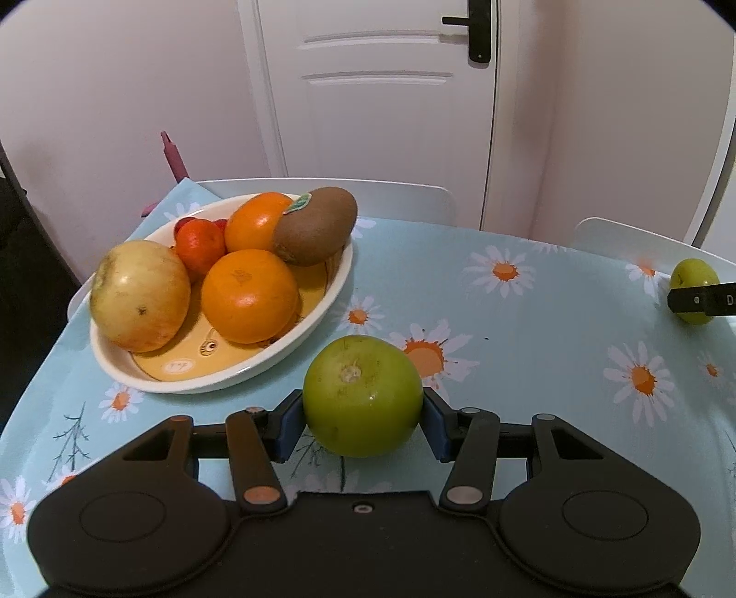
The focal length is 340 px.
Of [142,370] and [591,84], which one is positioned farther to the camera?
[591,84]

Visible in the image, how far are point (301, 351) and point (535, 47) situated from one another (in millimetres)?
1075

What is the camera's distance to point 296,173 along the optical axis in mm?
1247

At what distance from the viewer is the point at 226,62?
81.5 cm

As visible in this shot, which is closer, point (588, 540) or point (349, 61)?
point (588, 540)

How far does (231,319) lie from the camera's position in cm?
18.0

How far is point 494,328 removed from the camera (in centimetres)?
21.0

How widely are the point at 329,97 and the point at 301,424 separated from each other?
116.9 cm

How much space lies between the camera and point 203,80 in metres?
0.76

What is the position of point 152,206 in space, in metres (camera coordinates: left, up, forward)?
(0.357, 0.188, 0.478)

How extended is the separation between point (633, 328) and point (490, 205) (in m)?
1.05

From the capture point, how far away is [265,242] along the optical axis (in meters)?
0.22

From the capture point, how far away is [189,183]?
0.30 metres

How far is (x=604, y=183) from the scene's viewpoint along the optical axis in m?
0.50

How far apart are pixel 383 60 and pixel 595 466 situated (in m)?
1.15

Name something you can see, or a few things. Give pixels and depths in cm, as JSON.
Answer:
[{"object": "white door", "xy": [382, 106], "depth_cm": 97.2}, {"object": "green apple", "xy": [362, 394], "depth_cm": 11.8}, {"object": "table", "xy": [529, 322], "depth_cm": 21.0}, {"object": "kiwi", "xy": [318, 226], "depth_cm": 19.1}, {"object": "fruit bowl", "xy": [221, 375], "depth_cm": 15.6}, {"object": "pale yellow fruit", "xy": [140, 295], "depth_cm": 16.8}]

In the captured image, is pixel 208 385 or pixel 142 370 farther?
pixel 142 370

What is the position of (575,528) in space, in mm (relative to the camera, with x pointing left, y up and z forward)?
(-38, -38, 45)
